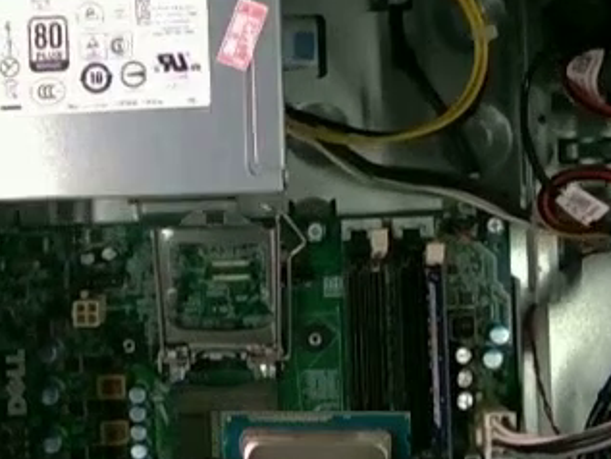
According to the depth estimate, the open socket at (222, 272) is 310 millimetres from the camera.
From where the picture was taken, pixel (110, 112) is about 165 millimetres away.
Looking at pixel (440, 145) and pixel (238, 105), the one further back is pixel (440, 145).
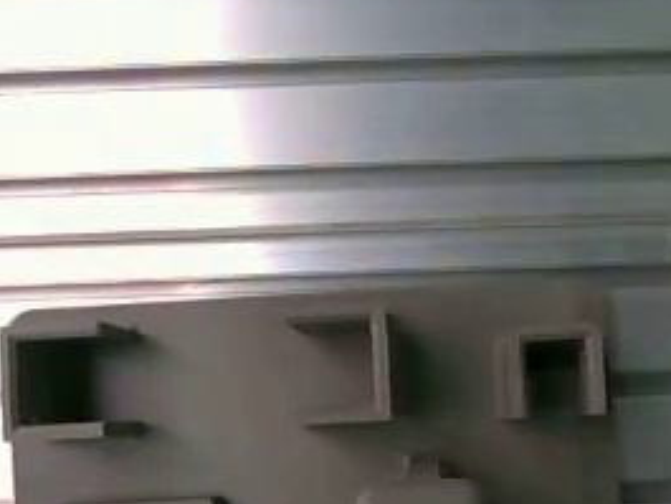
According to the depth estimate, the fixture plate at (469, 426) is 353 millimetres from the camera.
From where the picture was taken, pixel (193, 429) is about 363 millimetres away.
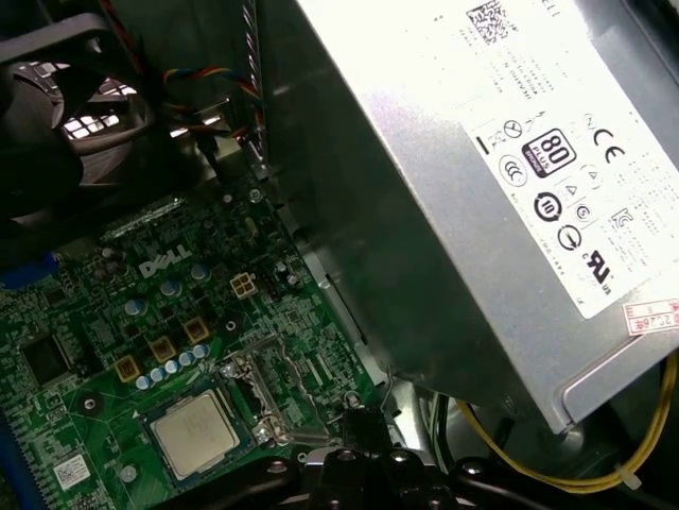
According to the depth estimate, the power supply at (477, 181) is 92 millimetres from the camera.
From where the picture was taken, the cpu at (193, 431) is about 199 millimetres away.
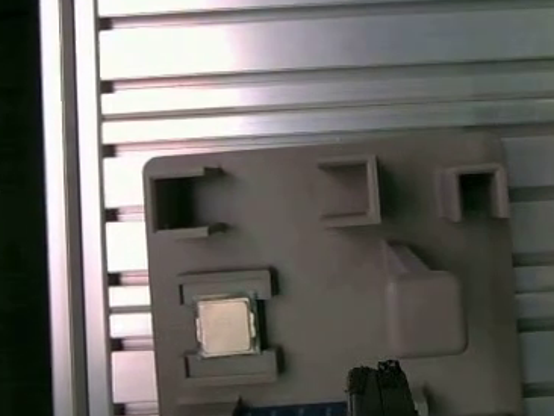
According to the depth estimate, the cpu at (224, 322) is 359 millimetres from the camera.
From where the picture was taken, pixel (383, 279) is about 360 millimetres away.
